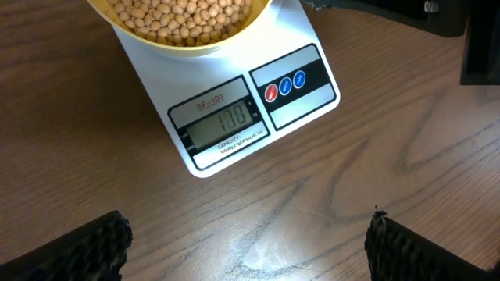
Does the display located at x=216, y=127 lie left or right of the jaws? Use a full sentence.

In this image, the display located at x=216, y=127 sits on the gripper's left.

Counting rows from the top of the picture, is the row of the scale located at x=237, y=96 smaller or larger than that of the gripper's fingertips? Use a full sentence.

The row number is smaller for the scale located at x=237, y=96.

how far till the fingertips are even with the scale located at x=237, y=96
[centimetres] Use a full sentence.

The approach depth from the fingertips to the scale located at x=237, y=96 is about 13.1 centimetres.

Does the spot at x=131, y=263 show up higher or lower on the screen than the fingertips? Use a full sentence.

In the picture, the spot at x=131, y=263 appears lower than the fingertips.

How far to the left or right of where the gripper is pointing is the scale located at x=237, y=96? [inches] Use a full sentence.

The left/right displacement of the scale located at x=237, y=96 relative to the tool tip is 0.5 inches left.

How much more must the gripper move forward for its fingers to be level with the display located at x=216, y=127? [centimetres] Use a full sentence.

The approach-axis offset between the TCP and the display located at x=216, y=127 is 11.7 centimetres.

